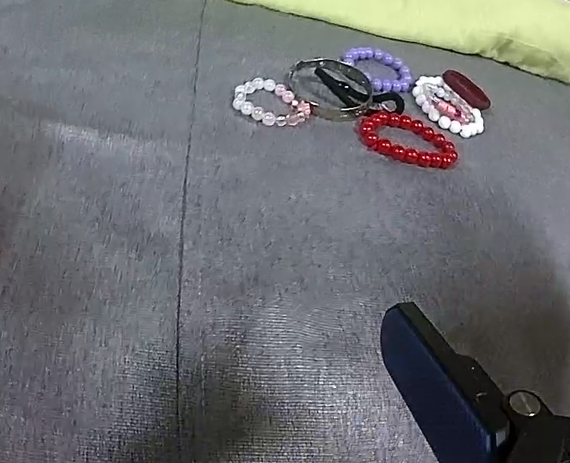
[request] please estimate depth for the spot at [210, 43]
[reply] 31.5 centimeters
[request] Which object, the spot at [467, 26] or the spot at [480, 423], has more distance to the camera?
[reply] The spot at [467, 26]
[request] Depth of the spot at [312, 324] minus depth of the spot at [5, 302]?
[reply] 3.9 centimeters
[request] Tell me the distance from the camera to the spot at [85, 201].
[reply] 19.8 centimeters
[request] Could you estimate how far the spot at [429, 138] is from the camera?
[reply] 30.6 centimeters
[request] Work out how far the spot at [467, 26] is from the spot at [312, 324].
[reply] 39.5 centimeters
